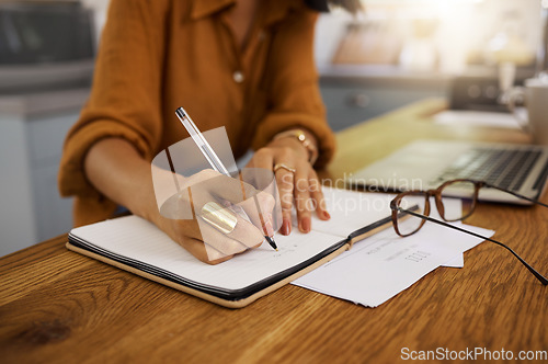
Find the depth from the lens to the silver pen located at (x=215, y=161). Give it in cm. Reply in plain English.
62.3cm or so.
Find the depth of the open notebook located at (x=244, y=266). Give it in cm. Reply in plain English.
58.7cm or so.
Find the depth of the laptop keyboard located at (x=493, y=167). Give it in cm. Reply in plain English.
87.8cm or so.
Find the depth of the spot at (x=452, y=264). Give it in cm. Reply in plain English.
62.0cm or so.
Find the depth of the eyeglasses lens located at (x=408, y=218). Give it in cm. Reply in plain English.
70.5cm or so.
